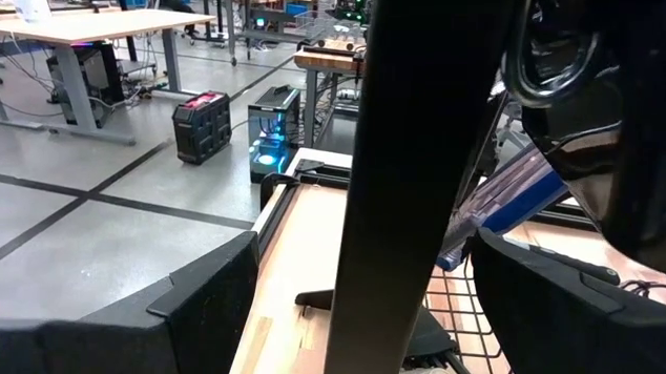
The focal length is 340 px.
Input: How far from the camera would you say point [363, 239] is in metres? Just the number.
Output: 0.07
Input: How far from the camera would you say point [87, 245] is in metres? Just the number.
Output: 1.64
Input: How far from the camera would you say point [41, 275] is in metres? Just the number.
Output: 1.46
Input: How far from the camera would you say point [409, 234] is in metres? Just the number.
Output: 0.07
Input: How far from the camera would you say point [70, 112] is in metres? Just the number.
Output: 2.68
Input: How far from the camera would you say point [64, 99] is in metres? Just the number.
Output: 2.63
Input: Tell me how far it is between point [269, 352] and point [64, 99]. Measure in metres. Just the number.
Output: 3.11
